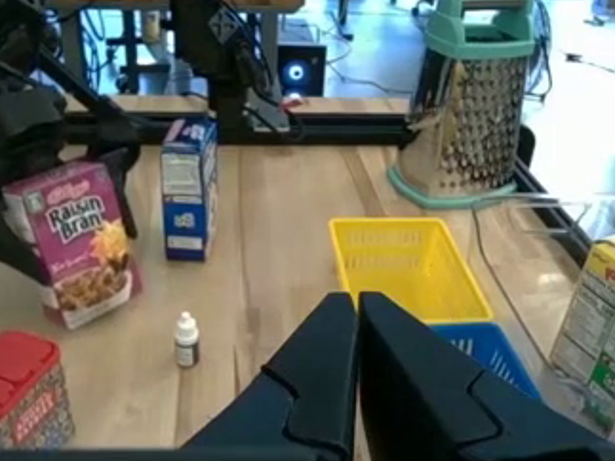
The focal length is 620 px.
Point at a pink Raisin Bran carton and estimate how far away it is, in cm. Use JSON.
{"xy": [65, 214], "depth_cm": 48.4}
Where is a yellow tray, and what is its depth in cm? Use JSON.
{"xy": [398, 254], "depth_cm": 60.4}
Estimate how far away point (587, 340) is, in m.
0.45
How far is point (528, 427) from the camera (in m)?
0.06
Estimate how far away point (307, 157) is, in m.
0.83
